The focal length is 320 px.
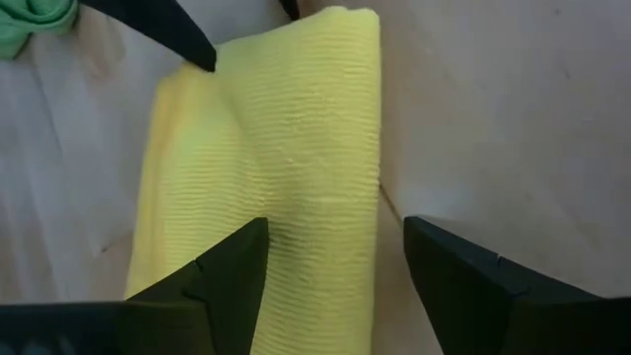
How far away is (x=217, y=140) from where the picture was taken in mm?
128

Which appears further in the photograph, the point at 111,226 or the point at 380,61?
the point at 111,226

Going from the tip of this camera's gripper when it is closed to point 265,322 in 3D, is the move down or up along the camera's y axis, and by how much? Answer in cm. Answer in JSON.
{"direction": "down", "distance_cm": 3.4}

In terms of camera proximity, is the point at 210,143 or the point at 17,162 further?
the point at 17,162

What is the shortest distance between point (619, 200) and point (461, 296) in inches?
2.11

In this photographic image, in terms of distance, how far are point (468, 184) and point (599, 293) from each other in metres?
0.044

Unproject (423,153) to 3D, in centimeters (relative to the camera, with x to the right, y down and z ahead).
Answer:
(3.7, -0.8, 10.9)

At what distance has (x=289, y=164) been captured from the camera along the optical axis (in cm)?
11.2

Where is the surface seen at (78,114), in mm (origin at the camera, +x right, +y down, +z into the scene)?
(-151, -41, 205)

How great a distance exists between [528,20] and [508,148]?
0.129 ft

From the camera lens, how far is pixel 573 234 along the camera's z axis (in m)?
0.090

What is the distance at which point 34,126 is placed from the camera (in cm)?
23.0

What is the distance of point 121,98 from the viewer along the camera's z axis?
185mm

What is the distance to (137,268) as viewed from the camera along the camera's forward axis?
5.64 inches

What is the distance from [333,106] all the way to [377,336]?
0.270 feet

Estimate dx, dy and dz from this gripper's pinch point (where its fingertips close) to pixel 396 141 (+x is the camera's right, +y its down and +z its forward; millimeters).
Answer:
(19, -31, 4)

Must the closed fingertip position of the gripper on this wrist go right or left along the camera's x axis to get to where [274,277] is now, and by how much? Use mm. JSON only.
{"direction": "left", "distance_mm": 24}

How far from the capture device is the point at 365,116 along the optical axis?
0.351ft

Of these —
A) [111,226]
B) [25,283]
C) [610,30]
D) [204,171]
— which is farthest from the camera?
[25,283]

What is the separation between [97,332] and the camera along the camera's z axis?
0.114ft

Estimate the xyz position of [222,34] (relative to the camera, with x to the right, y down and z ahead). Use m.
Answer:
(-0.043, -0.069, 0.152)

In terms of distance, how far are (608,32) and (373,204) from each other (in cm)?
8.1

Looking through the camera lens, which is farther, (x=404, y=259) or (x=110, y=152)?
(x=110, y=152)

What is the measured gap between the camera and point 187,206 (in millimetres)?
130

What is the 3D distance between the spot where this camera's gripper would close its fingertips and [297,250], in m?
0.017

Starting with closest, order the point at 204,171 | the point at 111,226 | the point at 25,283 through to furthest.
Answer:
1. the point at 204,171
2. the point at 111,226
3. the point at 25,283
